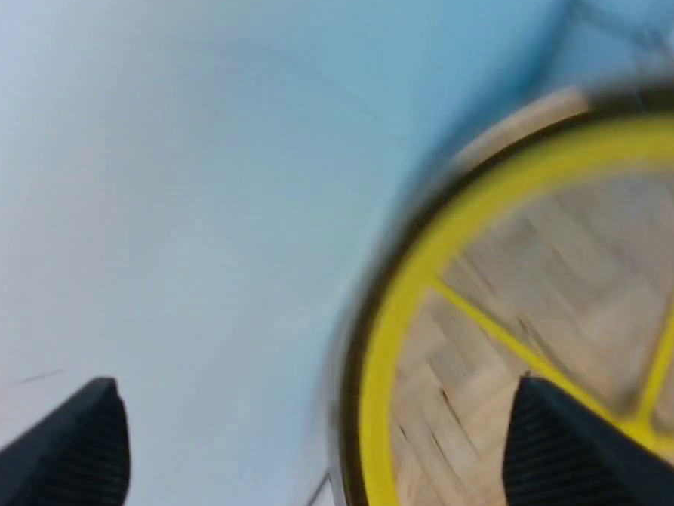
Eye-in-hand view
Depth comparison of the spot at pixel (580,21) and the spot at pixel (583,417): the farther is the spot at pixel (580,21).
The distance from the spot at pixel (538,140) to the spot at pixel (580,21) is 7.9 cm.
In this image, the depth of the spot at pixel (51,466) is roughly 8.5 cm.
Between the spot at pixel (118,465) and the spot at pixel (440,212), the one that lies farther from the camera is the spot at pixel (440,212).
